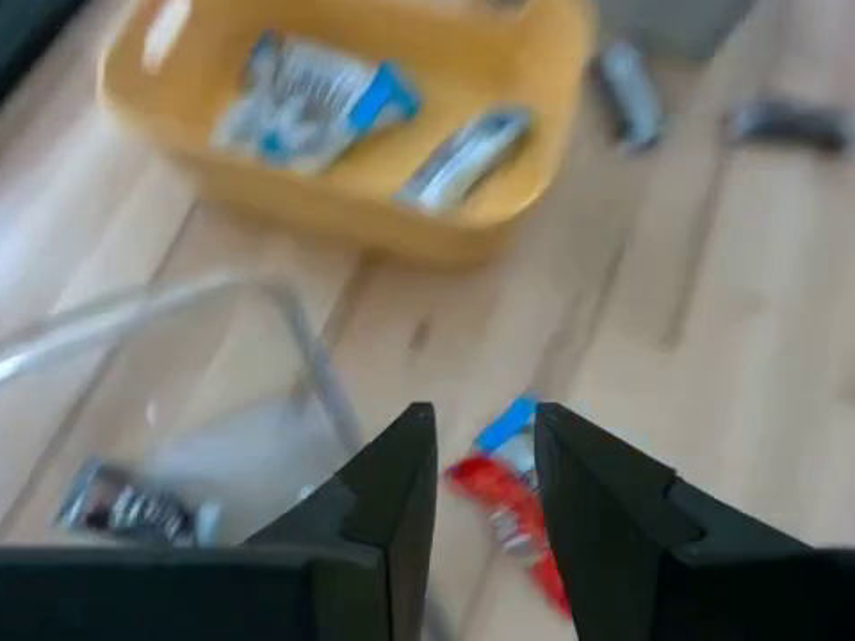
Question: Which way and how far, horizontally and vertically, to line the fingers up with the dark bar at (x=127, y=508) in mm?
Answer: left: 145 mm / down: 106 mm

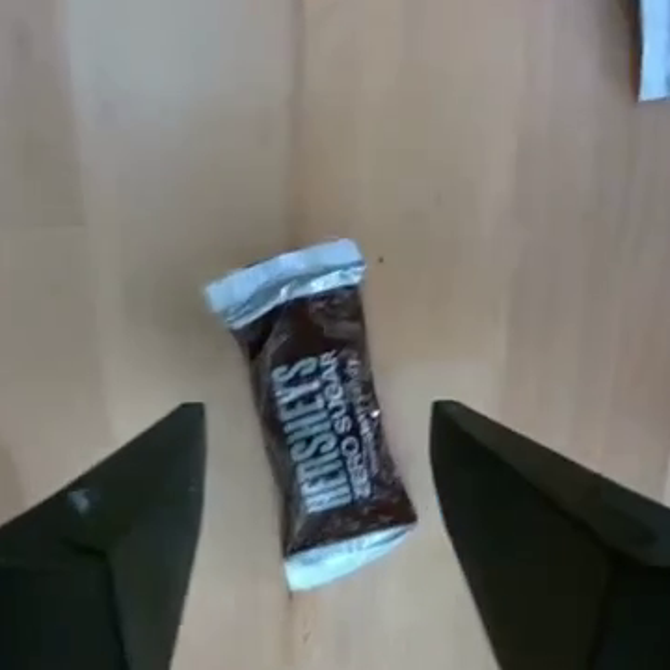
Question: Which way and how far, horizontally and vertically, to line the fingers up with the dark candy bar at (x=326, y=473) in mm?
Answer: left: 0 mm / down: 15 mm

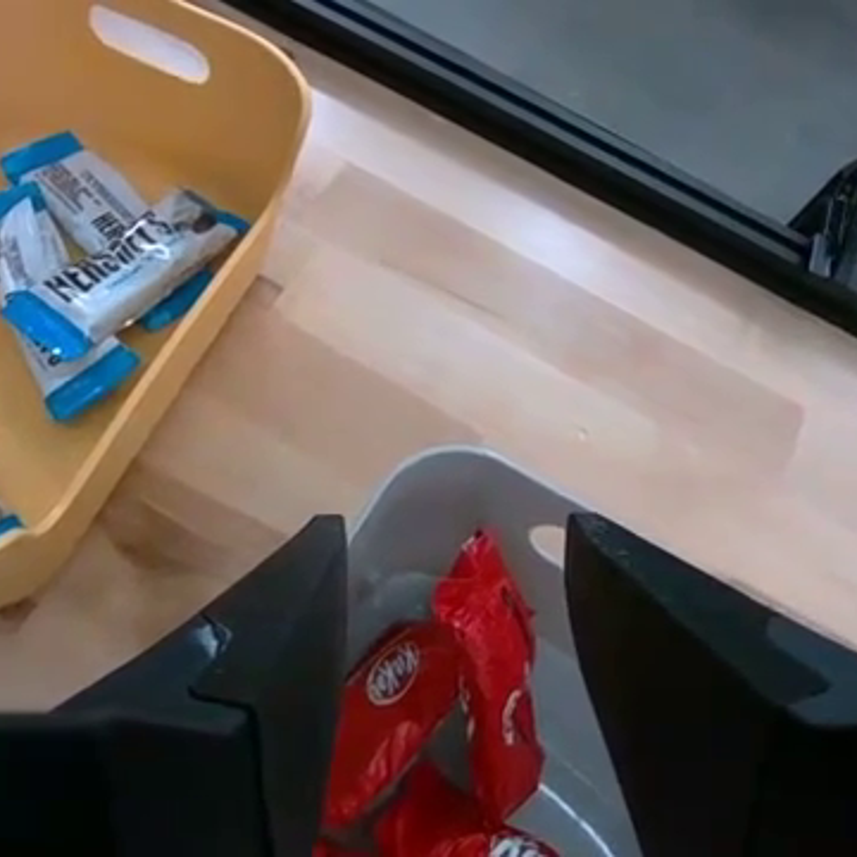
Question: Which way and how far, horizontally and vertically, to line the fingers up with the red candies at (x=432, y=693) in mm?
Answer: left: 3 mm / down: 92 mm

